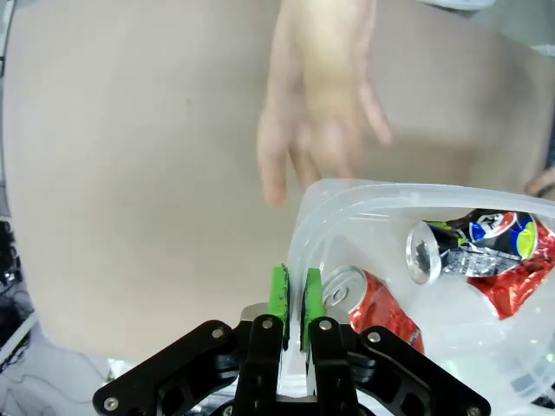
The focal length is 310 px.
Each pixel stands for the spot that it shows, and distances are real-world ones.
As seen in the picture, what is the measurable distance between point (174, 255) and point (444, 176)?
15.38 inches

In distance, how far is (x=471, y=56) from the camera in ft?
1.123

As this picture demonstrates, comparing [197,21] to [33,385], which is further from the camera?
[33,385]

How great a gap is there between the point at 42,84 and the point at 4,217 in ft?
4.783

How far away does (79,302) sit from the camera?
1.428 feet

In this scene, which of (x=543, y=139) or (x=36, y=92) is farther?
(x=543, y=139)

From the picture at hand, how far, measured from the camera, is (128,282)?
1.397ft

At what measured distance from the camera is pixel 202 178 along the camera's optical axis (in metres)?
0.384

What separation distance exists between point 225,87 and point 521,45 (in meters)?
0.459

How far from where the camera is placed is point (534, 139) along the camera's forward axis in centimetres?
38.1

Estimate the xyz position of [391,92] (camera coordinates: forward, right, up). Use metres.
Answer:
(0.359, 0.143, 0.152)

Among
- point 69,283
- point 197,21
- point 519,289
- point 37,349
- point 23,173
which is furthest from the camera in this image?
point 37,349

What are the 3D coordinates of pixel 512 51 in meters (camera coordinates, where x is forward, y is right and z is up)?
(0.336, 0.359, 0.246)

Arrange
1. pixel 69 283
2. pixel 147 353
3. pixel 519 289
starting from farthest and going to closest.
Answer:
pixel 147 353 > pixel 69 283 > pixel 519 289

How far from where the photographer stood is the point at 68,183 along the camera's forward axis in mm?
375

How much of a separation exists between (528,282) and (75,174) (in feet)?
1.781

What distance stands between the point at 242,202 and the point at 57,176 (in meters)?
0.274

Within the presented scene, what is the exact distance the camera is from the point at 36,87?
1.079 ft

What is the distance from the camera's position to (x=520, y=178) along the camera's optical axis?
40.1 centimetres

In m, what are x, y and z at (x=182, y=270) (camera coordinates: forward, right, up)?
(0.423, -0.133, -0.081)

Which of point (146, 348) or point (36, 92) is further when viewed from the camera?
point (146, 348)

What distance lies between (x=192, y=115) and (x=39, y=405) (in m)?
3.069

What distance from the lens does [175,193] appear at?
15.30 inches
